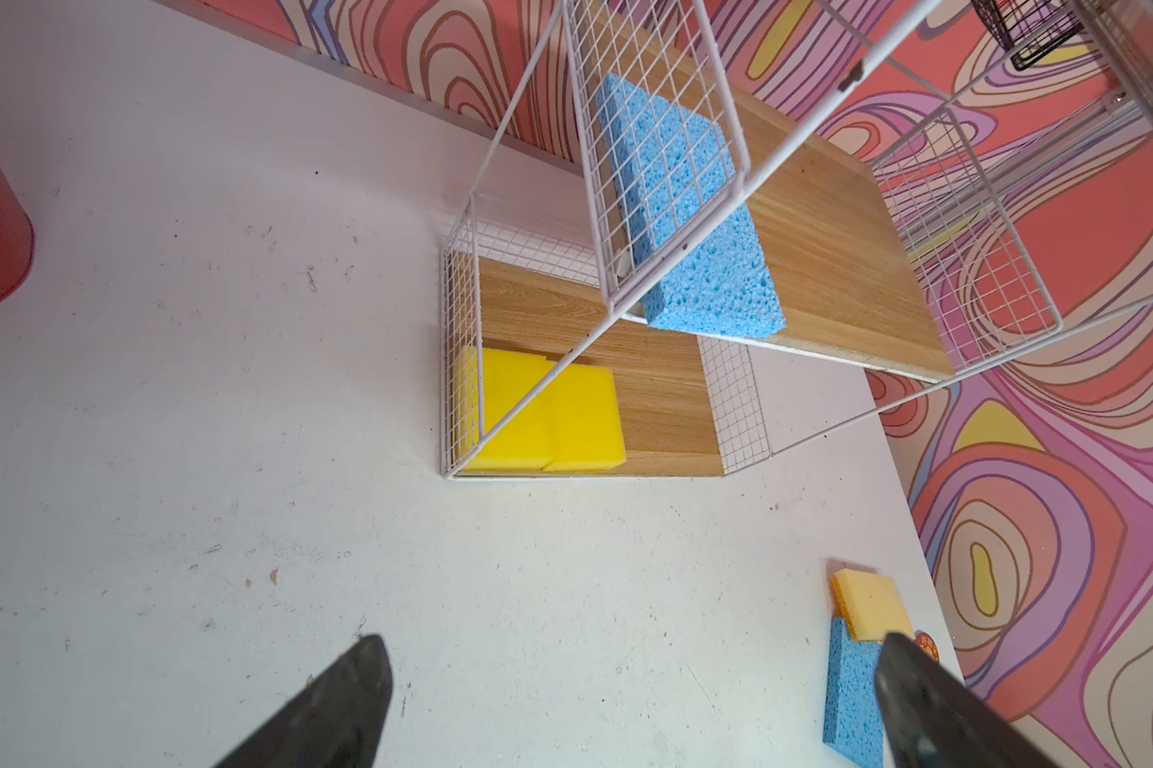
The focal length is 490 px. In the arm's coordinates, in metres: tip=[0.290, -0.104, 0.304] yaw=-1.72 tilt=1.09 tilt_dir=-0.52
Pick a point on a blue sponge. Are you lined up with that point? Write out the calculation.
Blue sponge: at (673, 167)
Where the gripper would land if lowered straight down: (351, 682)
Error right in the picture ≈ 0.045 m
Error up in the picture ≈ 0.192 m
Picture right, in the arm's axes = (cos(yaw), sin(yaw)) = (cos(-1.72), sin(-1.72)) = (-0.149, -0.989)
Picture up, in the arm's axes = (-sin(yaw), cos(yaw)) = (0.989, -0.149)
Move = error right × picture right + error up × picture up = 0.045 × (-0.149, -0.989) + 0.192 × (0.989, -0.149) = (0.183, -0.073) m
New position = tip + move = (0.290, -0.104) + (0.183, -0.073) = (0.473, -0.177) m
Distance to move = √(0.183² + (-0.073)²) = 0.197 m
Lined up (within 0.02 m)? 0.197 ≥ 0.02, so no
